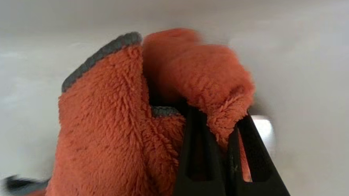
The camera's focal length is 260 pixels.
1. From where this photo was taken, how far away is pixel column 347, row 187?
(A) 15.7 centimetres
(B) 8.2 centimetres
A
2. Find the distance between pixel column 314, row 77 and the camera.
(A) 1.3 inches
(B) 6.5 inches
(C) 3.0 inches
B
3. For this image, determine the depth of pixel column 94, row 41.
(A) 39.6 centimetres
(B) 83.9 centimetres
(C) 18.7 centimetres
C
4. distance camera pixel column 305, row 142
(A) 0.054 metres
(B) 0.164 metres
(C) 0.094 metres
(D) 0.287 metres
B
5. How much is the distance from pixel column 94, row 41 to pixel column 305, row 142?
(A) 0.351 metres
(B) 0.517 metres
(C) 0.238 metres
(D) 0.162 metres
D
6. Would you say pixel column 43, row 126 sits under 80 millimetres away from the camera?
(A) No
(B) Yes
A
